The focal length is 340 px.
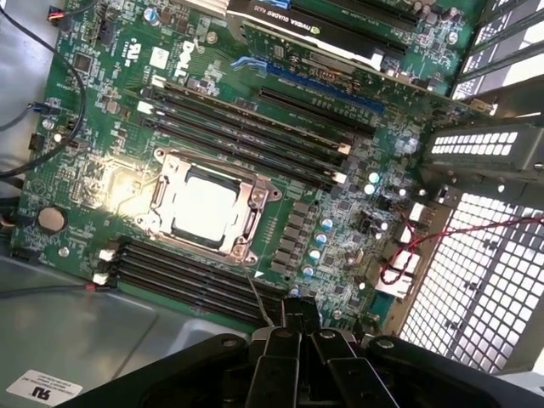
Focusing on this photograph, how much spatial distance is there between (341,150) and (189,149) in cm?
11.4

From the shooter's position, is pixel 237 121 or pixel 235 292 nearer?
pixel 237 121

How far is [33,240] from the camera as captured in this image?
10.66 inches

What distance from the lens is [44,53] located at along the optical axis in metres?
0.261

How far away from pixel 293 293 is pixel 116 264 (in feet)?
0.466

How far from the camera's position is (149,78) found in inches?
9.79

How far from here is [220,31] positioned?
0.243 metres

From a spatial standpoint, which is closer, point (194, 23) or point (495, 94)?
point (495, 94)

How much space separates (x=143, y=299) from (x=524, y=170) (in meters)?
0.270

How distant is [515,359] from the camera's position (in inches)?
5.36

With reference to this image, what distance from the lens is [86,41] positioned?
24.5cm

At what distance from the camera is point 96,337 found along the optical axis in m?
0.219

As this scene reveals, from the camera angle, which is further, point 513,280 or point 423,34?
point 513,280

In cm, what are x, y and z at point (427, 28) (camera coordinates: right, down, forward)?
(11.3, -13.0, 24.0)

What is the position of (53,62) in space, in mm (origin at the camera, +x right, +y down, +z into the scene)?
(-163, -109, 247)

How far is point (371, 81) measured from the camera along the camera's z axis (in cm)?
19.1
